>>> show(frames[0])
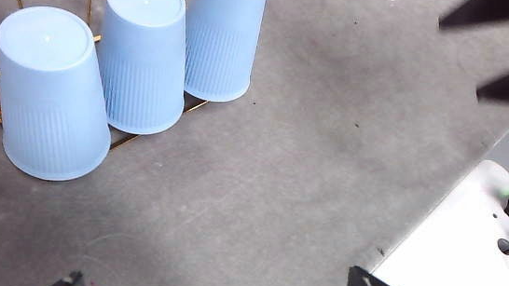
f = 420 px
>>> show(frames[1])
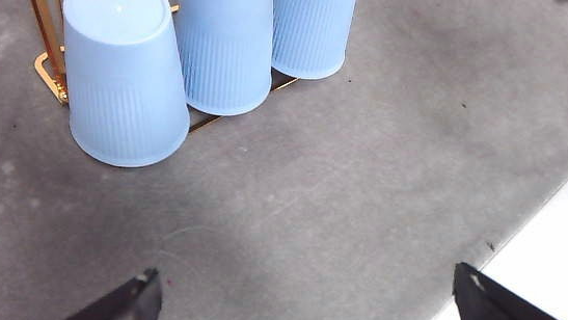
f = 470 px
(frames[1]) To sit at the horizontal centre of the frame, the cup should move right.
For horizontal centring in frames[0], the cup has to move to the right.
